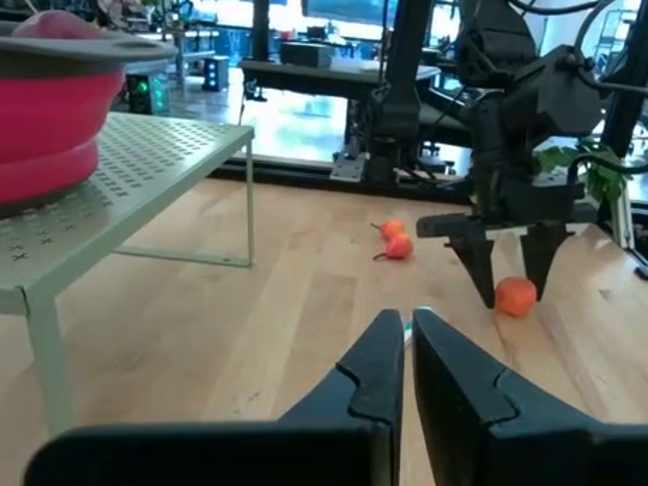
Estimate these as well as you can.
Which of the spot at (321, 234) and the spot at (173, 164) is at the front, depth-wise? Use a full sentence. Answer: In the comparison between the spot at (321, 234) and the spot at (173, 164), the closer to the camera is the spot at (173, 164).
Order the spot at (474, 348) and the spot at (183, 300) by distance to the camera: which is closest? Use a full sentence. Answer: Of the spot at (474, 348) and the spot at (183, 300), the camera is closer to the spot at (474, 348).
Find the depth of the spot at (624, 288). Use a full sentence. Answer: The estimated depth of the spot at (624, 288) from the camera is 51.1 centimetres.
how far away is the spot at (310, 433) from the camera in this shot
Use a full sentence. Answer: The spot at (310, 433) is at a depth of 3.5 centimetres.
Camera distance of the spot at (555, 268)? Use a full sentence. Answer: The camera sees the spot at (555, 268) at a depth of 55.2 centimetres.
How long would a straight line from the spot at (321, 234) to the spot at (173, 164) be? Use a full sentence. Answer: The spot at (321, 234) and the spot at (173, 164) sit about 29.9 centimetres from each other.
